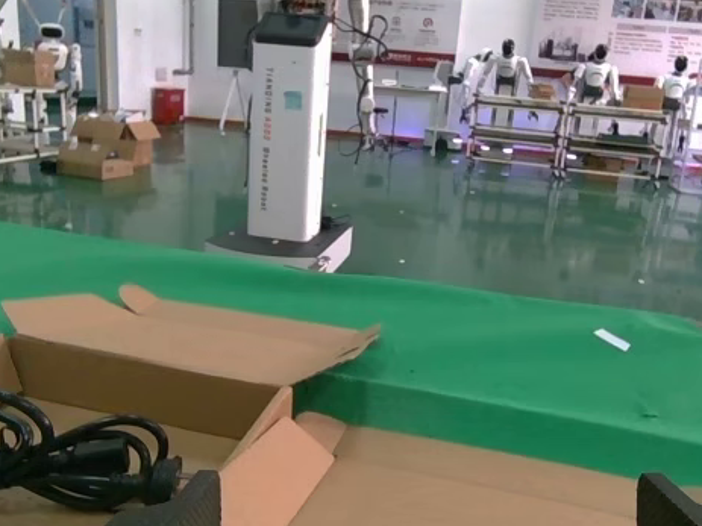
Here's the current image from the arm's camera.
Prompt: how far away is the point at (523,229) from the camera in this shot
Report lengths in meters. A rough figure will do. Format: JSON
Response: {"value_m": 4.0}

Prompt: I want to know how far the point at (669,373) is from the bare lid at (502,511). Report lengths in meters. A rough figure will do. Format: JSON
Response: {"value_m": 0.3}

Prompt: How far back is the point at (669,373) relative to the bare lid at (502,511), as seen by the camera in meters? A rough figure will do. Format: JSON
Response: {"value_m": 0.2}

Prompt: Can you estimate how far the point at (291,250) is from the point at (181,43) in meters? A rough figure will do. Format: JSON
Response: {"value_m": 5.4}

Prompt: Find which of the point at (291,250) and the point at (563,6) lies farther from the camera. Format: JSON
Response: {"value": "point at (563,6)"}

